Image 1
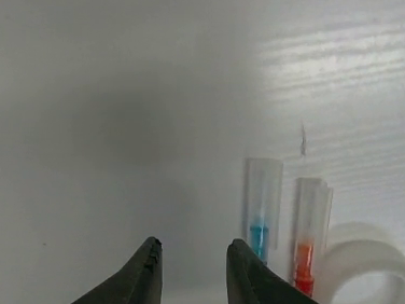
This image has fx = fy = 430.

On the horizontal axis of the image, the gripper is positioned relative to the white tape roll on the left.
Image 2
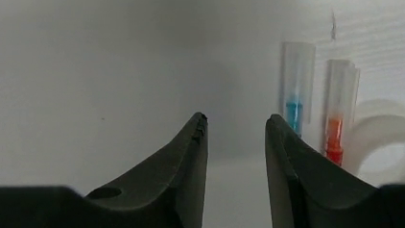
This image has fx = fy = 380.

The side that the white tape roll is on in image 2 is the right.
